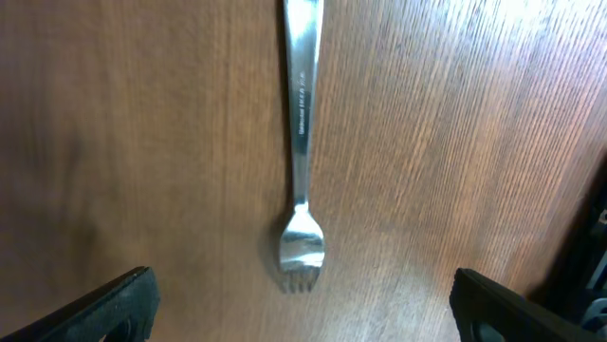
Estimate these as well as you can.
1. Roughly how far is the surface at (315,167) from the surface at (402,318) in the actual scene?
(A) 1.6 in (B) 3.7 in (C) 5.6 in (D) 2.5 in
C
2. The surface at (262,19) from the surface at (548,55), distance?
(A) 6.1 in (B) 24.1 in (C) 12.1 in
A
3. What's the spatial distance between the surface at (224,73) and the surface at (24,218)?
(A) 5.5 in (B) 13.6 in (C) 8.7 in (D) 3.5 in
A
4. Work out how far the surface at (224,73) is from the camera's viewpoint.
(A) 6.1 in (B) 9.2 in (C) 13.9 in (D) 21.0 in
A
5. What's the depth to the surface at (402,318)?
(A) 4.4 in (B) 18.7 in (C) 9.1 in (D) 2.1 in
C
6. What depth does the camera see the surface at (548,55) at?
(A) 11.4 in (B) 19.8 in (C) 6.6 in (D) 3.8 in
C
7. Need depth of the surface at (64,117) from the camera.
(A) 13.1 in (B) 6.1 in (C) 1.3 in (D) 2.8 in
B
8. How far off is the surface at (315,167) from whoever took this picture?
(A) 1.9 in (B) 13.5 in (C) 7.0 in (D) 3.6 in
C
